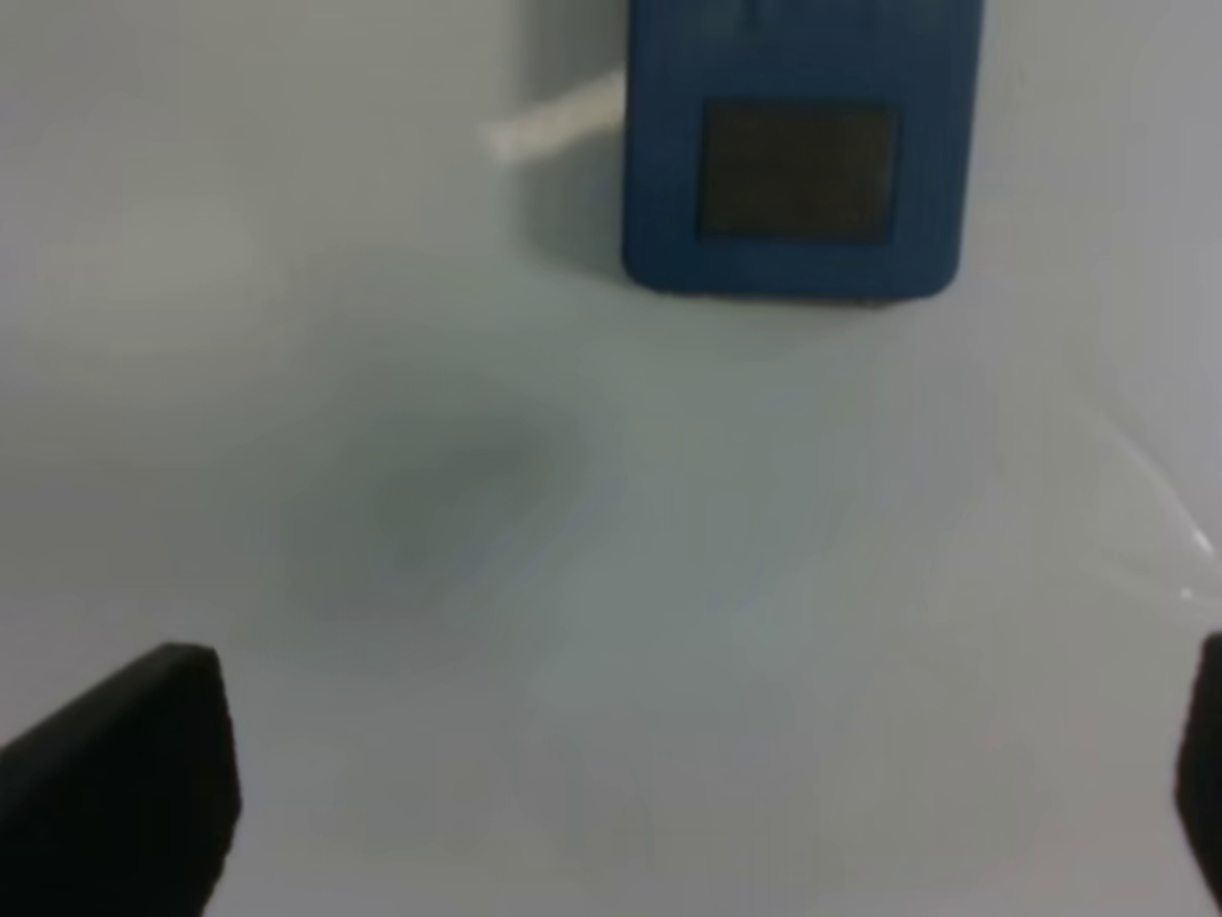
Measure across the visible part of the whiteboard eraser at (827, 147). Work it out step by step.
True span ≈ 4.9 cm
Edge pixels: (627, 140), (969, 152)
Apparent span = √((969 - 627)² + (152 - 140)²) = 342 px
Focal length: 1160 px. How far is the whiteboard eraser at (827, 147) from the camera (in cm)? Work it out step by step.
Depth = focal length · true span / apparent span = 1160 · 4.9 / 342 = 16.6 cm
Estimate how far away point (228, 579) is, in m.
0.20
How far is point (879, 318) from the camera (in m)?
0.19
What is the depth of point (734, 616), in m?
0.20
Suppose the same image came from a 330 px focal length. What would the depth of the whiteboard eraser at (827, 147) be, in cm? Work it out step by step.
Depth = focal length · true span / apparent span = 330 · 4.9 / 342 = 4.7 cm
